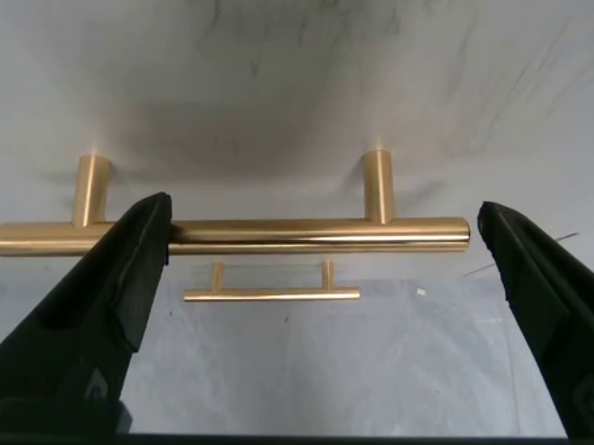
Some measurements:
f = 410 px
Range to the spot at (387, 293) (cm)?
approx. 53.6 cm
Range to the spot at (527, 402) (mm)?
approx. 500 mm
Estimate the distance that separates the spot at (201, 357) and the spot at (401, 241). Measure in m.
approx. 0.438 m
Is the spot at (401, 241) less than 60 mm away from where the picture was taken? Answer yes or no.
no
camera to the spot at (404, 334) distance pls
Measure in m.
approx. 0.524 m
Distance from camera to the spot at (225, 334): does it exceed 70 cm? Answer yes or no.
no
